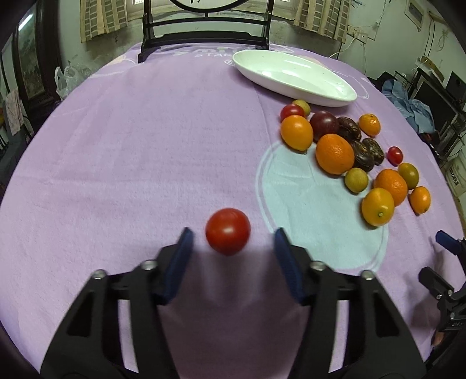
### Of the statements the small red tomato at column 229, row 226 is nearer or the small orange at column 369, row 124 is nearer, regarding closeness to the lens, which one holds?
The small red tomato is nearer

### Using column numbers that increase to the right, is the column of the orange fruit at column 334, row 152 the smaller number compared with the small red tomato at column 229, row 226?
No

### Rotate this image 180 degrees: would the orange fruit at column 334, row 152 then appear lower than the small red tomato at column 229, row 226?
Yes

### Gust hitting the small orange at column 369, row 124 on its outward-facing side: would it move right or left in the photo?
Left

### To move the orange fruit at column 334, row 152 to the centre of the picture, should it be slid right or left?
Left

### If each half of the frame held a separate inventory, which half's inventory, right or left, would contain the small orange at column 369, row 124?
Right

